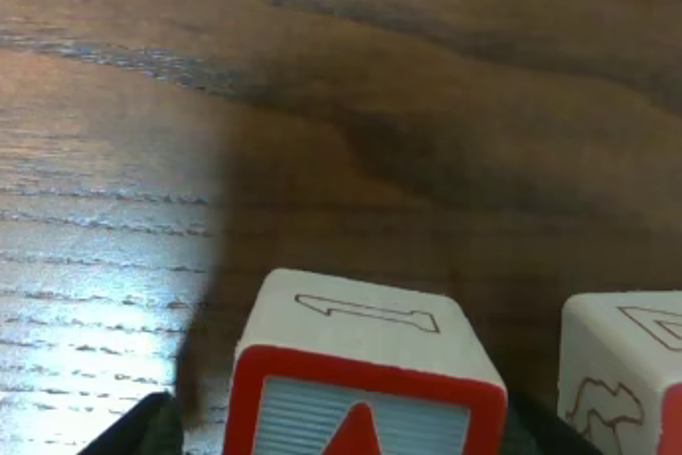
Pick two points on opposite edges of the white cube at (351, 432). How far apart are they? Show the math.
Actual size ≈ 3.0 cm
Opposite edges: (227, 414), (495, 453)
Apparent size = sqrt((495 - 227)^2 + (453 - 414)^2) = 271 px
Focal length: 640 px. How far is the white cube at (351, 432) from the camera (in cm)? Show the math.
Depth = focal length * actual size / apparent size = 640 * 3.0 / 271 = 7.1 cm
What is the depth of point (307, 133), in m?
0.095
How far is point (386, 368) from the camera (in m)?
0.071
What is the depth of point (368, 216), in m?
0.097
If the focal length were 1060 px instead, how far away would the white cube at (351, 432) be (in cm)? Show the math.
Depth = focal length * actual size / apparent size = 1060 * 3.0 / 271 = 11.7 cm
